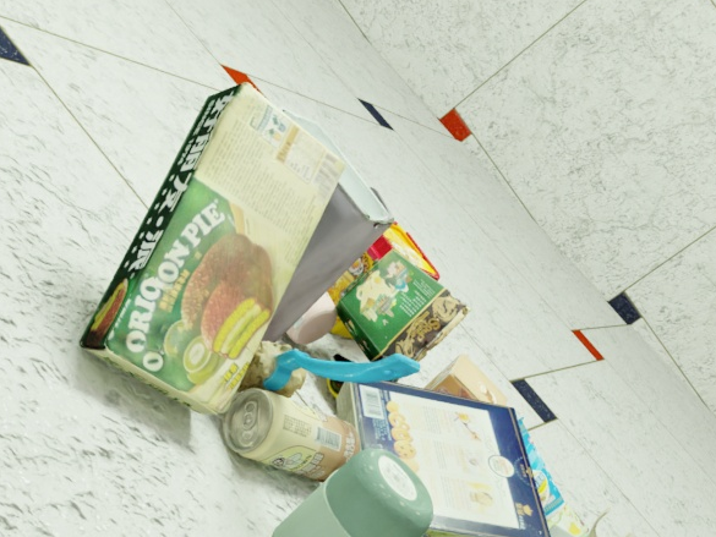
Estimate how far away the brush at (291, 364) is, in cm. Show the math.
Edges: (254, 356), (418, 371)
Real size across the line of sight ≈ 13.2 cm
Size in the image = √((418 − 254)² + (371 − 356)²) = 165 px
Focal length ≈ 1120 px
Depth = focal length × real size / size in the image = 1120 × 13.2 / 165 = 89.6 cm
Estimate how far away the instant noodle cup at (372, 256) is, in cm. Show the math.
Edges: (331, 332), (434, 266)
Real size across the line of sight ≈ 14.2 cm
Size in the image = √((434 − 331)² + (332 − 266)²) = 122 px
Depth = focal length × real size / size in the image = 1120 × 14.2 / 122 = 130.4 cm
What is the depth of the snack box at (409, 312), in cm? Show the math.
Edges: (364, 354), (437, 280)
Real size across the line of sight ≈ 10.9 cm
Size in the image = √((437 − 364)² + (354 − 280)²) = 104 px
Depth = focal length × real size / size in the image = 1120 × 10.9 / 104 = 117.4 cm
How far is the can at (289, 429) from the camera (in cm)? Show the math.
Edges: (224, 413), (350, 457)
Real size across the line of sight ≈ 11.3 cm
Size in the image = √((350 − 224)² + (457 − 413)²) = 133 px
Depth = focal length × real size / size in the image = 1120 × 11.3 / 133 = 95.2 cm
